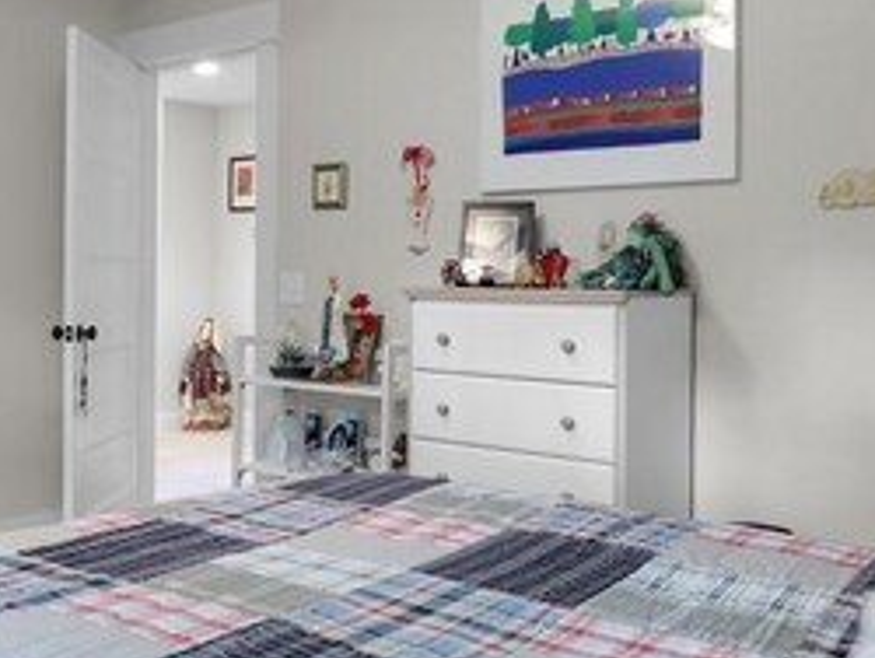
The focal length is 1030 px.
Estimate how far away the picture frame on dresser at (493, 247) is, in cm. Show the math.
Edge pixels: (498, 198), (498, 285)
Physical size: about 27.2 cm
Size in the image = 285 - 198 = 87 px
Depth = focal length * physical size / size in the image = 1030 * 27.2 / 87 = 322.0 cm
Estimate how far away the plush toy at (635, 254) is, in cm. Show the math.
Edge pixels: (577, 278), (688, 278)
Physical size: about 31.1 cm
Size in the image = 688 - 577 = 111 px
Depth = focal length * physical size / size in the image = 1030 * 31.1 / 111 = 288.6 cm
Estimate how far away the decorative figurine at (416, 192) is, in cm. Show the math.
Edge pixels: (418, 143), (418, 254)
Physical size: about 37.9 cm
Size in the image = 254 - 143 = 111 px
Depth = focal length * physical size / size in the image = 1030 * 37.9 / 111 = 351.7 cm
